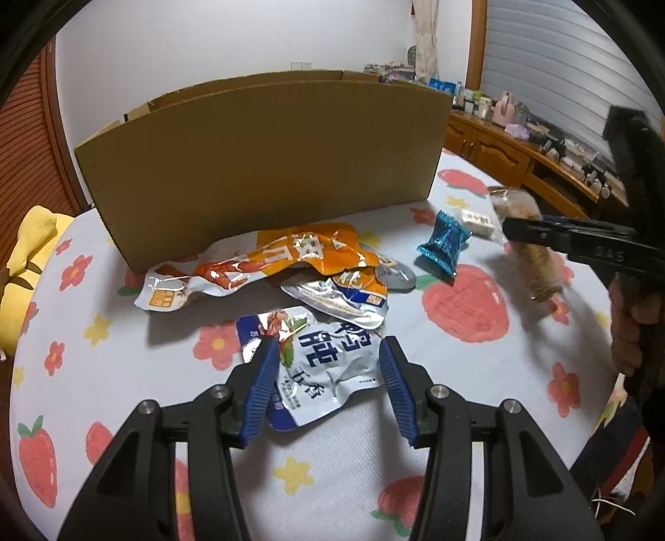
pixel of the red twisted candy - red twisted candy not visible
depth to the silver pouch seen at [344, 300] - 15 cm
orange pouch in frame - yes
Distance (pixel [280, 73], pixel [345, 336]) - 37 cm
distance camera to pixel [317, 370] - 12 cm
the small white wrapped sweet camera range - 22 cm
